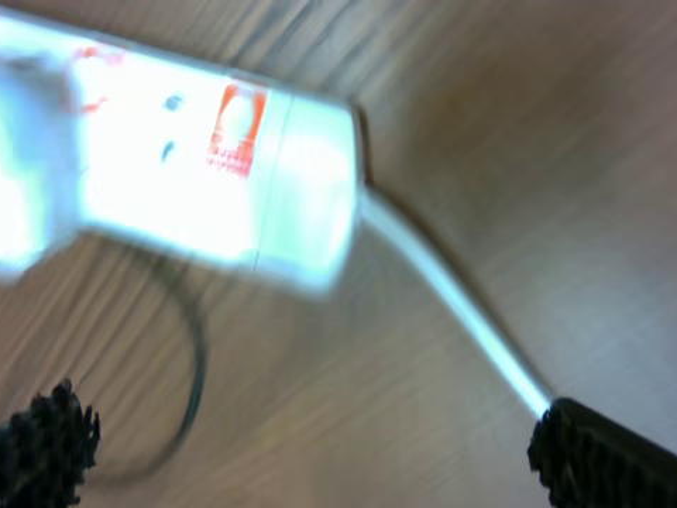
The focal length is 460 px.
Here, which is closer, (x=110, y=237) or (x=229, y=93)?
(x=229, y=93)

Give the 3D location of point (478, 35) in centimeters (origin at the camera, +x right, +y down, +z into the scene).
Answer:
(5.4, -8.4, 17.8)

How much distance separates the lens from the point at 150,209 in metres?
0.197

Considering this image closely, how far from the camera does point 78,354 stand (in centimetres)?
27.0

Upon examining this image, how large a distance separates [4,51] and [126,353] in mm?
164

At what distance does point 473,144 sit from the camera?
19.3cm

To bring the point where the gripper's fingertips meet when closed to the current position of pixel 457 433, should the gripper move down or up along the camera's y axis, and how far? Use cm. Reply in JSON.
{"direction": "down", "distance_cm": 6.3}

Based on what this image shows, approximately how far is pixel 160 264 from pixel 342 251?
105 millimetres

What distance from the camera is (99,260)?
24.3 centimetres

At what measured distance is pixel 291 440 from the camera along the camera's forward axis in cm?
26.7

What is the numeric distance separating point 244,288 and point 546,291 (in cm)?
14.5

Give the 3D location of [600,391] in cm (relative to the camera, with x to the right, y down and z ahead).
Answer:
(12.8, 6.7, 22.6)

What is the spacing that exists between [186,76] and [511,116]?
0.426 ft

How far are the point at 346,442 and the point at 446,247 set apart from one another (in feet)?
0.426

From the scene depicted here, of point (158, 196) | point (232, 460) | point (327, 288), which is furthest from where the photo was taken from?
point (232, 460)

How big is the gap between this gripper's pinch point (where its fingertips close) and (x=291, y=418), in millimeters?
178

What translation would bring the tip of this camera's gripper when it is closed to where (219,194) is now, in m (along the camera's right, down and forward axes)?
(-0.047, -0.060, 0.095)

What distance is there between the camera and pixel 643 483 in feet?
0.228

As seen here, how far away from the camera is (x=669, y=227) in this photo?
0.195 meters

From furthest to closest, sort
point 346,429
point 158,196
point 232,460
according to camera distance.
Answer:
point 232,460 > point 346,429 > point 158,196

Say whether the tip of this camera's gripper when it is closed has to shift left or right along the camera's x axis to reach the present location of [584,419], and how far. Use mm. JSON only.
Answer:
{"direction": "right", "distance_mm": 48}

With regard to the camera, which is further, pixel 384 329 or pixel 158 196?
pixel 384 329

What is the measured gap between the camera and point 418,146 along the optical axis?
19.5 centimetres

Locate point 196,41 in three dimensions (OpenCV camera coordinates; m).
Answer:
(-0.061, -0.091, 0.193)

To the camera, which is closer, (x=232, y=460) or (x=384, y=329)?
(x=384, y=329)

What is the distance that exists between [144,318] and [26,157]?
0.113 meters

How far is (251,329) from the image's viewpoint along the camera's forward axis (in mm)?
243
